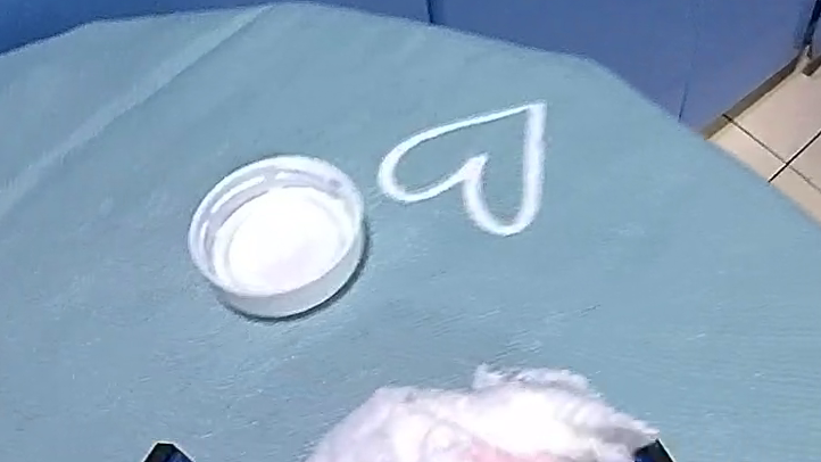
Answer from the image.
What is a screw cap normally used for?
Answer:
It is used to close a bottle or jar.
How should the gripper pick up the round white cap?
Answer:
Grip it gently by its outer sides so it doesn't slip or get crushed.
Teleop here, how wide is the white plastic lid at (x=281, y=238) so I can set the jaws (cm)?
Answer:
4.0 centimetres
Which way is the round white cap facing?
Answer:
Open side up
What's the camera's distance to the white plastic lid at (x=281, y=238) (cm)?
Answer:
15.8 centimetres
how far is the white plastic lid at (x=281, y=238) from the object at (x=747, y=380) in real life
Answer in cm.
Answer:
10.8 centimetres
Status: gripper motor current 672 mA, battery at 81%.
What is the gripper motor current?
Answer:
The gripper motor current is 672 mA.
